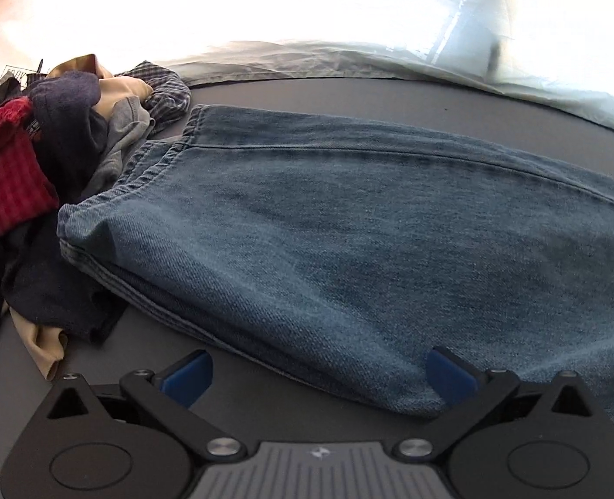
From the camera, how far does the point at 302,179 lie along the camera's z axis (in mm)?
223

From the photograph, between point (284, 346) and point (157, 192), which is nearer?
point (284, 346)

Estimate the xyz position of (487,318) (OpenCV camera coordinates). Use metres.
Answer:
(0.091, 0.034, 0.143)

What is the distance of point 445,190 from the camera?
0.195m

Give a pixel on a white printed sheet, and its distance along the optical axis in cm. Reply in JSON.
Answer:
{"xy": [363, 24], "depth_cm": 33.4}

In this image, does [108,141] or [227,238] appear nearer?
[227,238]

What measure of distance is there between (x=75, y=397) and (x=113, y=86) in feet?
1.397

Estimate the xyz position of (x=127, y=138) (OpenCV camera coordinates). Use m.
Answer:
(-0.195, -0.123, 0.299)

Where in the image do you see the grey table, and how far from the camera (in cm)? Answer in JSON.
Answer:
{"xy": [320, 98], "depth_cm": 34.9}

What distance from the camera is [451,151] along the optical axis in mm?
209

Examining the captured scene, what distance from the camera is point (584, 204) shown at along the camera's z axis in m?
0.167

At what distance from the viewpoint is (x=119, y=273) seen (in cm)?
17.2

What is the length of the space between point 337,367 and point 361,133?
0.180m

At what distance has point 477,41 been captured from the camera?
29.8 cm

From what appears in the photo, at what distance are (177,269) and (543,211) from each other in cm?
22.0

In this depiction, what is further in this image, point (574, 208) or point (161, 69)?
point (161, 69)

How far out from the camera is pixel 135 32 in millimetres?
395

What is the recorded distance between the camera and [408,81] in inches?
14.40

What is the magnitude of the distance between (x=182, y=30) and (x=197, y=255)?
43.7cm
